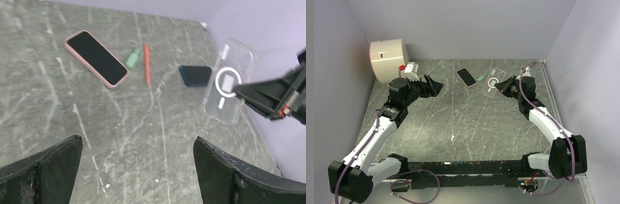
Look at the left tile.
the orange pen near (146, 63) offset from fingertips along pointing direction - 0.384 m
